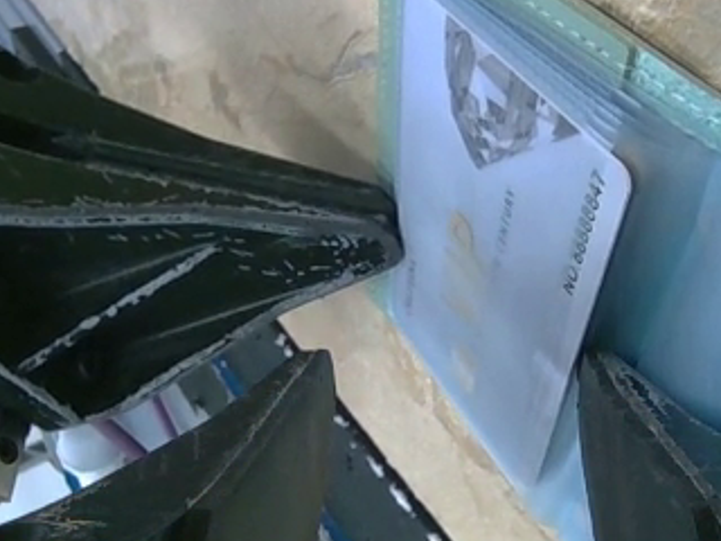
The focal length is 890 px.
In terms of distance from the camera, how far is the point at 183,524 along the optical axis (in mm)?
79

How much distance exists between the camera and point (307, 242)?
18.0 centimetres

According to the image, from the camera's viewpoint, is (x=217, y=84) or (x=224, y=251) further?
(x=217, y=84)

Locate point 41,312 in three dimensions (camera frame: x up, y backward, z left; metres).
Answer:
(-0.008, -0.187, 0.064)

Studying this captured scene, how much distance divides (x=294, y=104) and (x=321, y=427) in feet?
0.368

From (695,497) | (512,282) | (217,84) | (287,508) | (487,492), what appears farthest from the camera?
(217,84)

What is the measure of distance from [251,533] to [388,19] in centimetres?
9.6

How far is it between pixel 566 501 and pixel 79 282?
0.105 meters

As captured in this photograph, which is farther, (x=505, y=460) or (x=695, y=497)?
(x=505, y=460)

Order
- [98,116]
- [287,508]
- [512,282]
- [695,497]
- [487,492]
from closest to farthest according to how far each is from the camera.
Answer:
[695,497], [287,508], [512,282], [98,116], [487,492]

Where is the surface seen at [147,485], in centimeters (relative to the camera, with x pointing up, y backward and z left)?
(-2.1, -9.0, 2.1)

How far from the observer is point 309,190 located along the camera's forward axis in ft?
0.589

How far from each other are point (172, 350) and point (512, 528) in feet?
0.286

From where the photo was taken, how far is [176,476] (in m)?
0.092

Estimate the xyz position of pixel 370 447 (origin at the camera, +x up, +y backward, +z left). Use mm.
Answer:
(-52, -265, -3)

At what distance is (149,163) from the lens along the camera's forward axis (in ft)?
0.571

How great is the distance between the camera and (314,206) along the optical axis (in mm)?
178

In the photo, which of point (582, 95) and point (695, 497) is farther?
point (582, 95)

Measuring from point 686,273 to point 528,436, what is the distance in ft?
0.196

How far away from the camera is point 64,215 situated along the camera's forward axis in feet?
0.526

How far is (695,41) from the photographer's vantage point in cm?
11.0

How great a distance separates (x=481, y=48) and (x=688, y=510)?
7.7 cm

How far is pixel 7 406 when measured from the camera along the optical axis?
19.2 cm
